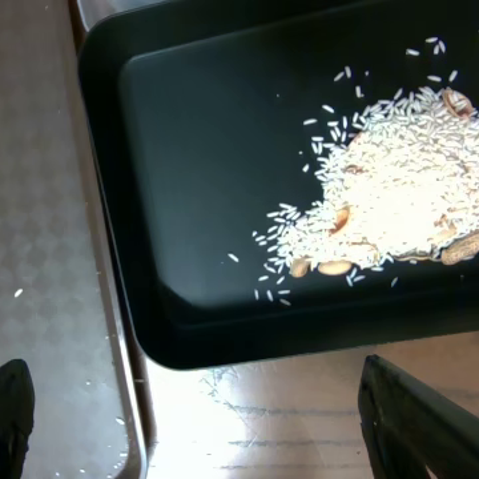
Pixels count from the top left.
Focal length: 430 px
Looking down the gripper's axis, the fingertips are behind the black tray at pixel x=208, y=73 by 19 centimeters.
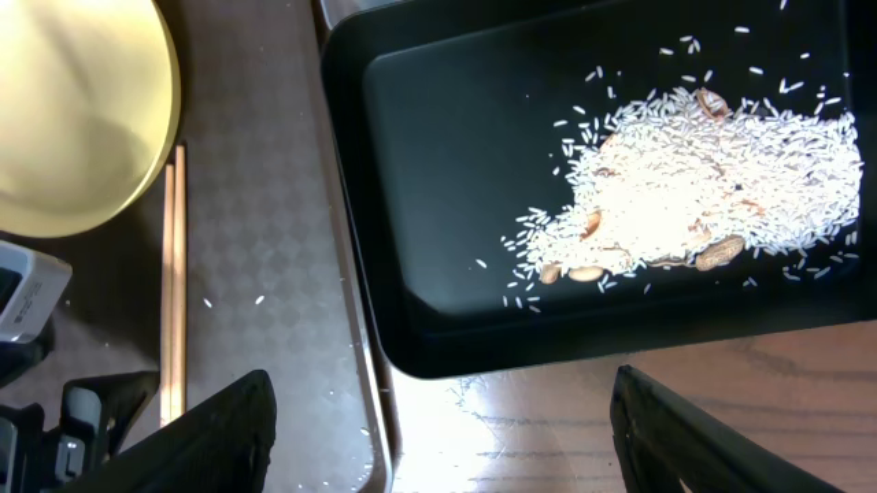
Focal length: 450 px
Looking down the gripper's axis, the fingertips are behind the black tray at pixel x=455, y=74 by 19 centimeters.
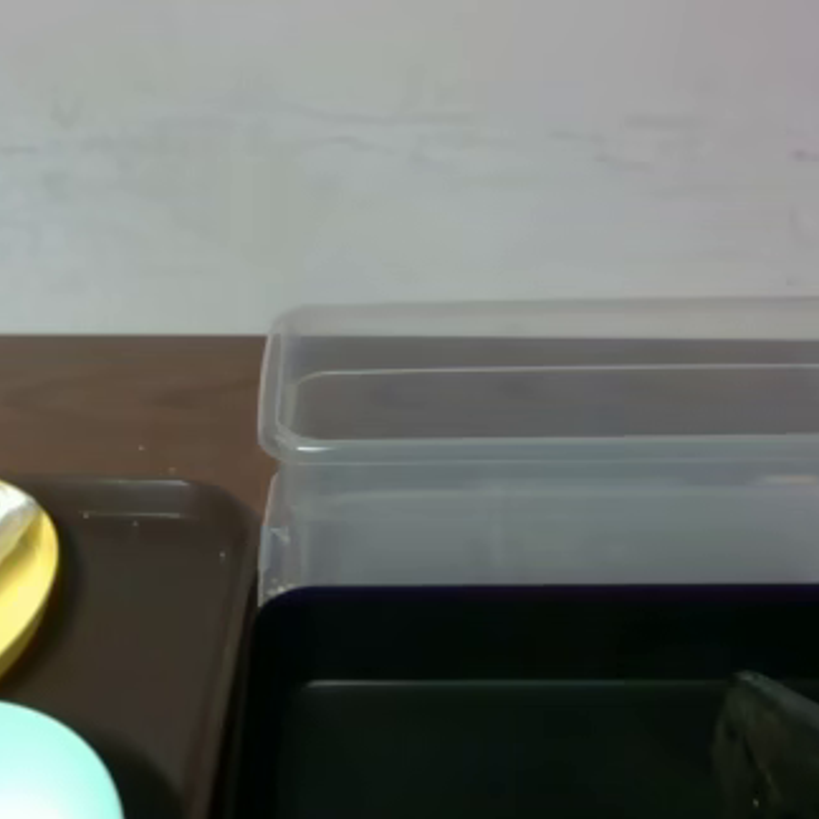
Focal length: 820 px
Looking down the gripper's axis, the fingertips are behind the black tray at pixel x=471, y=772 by 14 centimeters.
